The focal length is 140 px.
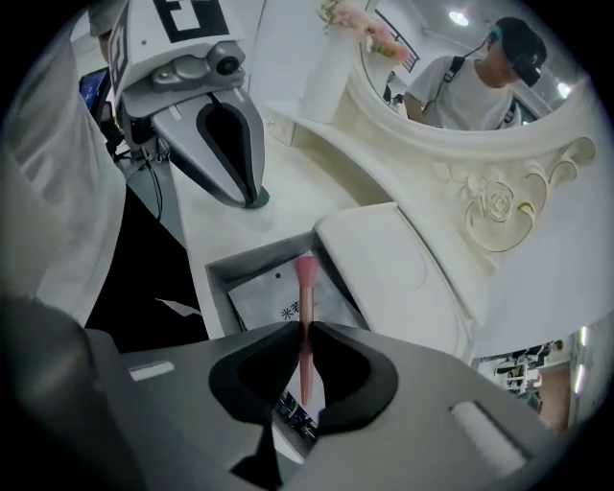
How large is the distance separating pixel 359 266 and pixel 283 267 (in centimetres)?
8.5

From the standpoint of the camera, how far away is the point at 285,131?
0.347m

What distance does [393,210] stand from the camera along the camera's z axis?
182 mm

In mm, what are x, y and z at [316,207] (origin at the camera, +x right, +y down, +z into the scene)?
(16, -74, 257)

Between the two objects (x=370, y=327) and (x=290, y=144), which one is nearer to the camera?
(x=370, y=327)

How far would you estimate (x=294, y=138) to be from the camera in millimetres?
352

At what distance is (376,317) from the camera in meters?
0.107

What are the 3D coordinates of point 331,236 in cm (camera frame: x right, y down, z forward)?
(2.2, -1.1, 13.1)

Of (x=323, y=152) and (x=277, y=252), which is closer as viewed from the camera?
(x=277, y=252)

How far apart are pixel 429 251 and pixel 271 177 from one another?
303 mm

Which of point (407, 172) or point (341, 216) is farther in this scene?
point (407, 172)

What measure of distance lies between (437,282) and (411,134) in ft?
0.908

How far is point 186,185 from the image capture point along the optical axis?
0.698ft

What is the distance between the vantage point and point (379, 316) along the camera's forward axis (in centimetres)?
10.8

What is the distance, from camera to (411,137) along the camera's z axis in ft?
0.680

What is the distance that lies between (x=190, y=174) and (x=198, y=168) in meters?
0.012

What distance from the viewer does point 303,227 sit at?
0.742 feet

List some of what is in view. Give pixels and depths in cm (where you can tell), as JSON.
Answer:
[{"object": "pale sachet", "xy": [272, 297], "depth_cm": 14.7}, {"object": "slim pink makeup brush", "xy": [305, 283], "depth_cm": 12.3}, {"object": "oval mirror", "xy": [461, 68]}]
